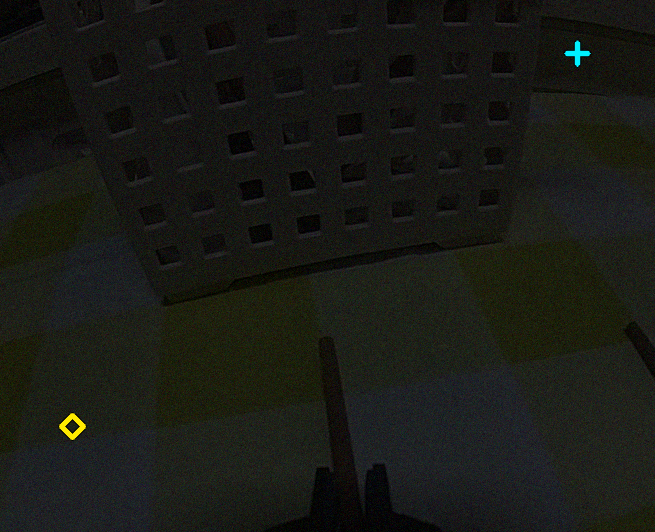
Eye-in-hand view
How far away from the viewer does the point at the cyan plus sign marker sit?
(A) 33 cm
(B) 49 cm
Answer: A
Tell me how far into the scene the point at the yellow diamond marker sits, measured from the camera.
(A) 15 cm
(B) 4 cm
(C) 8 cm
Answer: A
